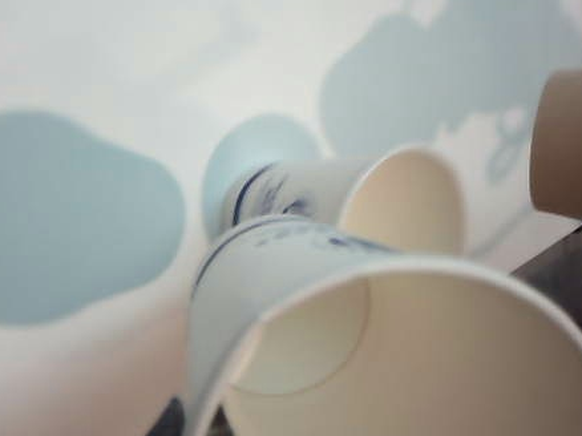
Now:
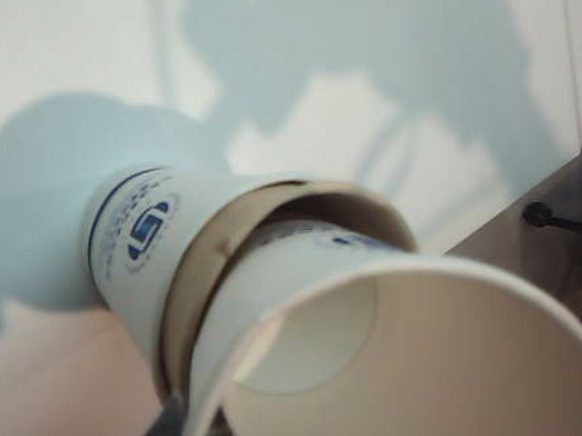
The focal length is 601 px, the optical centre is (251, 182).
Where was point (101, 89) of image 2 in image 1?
[281, 118]
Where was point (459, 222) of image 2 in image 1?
[504, 262]
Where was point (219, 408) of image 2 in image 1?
on the gripper
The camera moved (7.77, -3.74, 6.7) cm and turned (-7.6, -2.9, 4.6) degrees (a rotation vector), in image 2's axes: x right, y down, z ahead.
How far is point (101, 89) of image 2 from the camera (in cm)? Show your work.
Same point in image 1: (281, 118)
Lens distortion: small
With the camera's turn undone = (281, 118) rotated by (7.6, 2.9, -4.6) degrees = (304, 32)
Parallax in x = 304 - 101 = 203 px
Pixels from centre = 304 - 251 = 53 px
Depth = (focal length * move right - pixels from centre * move ahead) / parallax = (601 * 7.77 - 53 * 6.7) / 203 = (4669.77 - 355.1) / 203 = 4314.67 / 203 = 21.3 cm
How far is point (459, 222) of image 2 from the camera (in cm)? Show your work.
Same point in image 1: (504, 262)
Lens distortion: small
With the camera's turn undone = (504, 262) rotated by (7.6, 2.9, -4.6) degrees = (541, 161)
Parallax in x = 541 - 459 = 82 px
Pixels from centre = 541 - 251 = 290 px
Depth = (focal length * move right - pixels from centre * move ahead) / parallax = (601 * 7.77 - 290 * 6.7) / 82 = (4669.77 - 1943) / 82 = 2726.77 / 82 = 33.3 cm
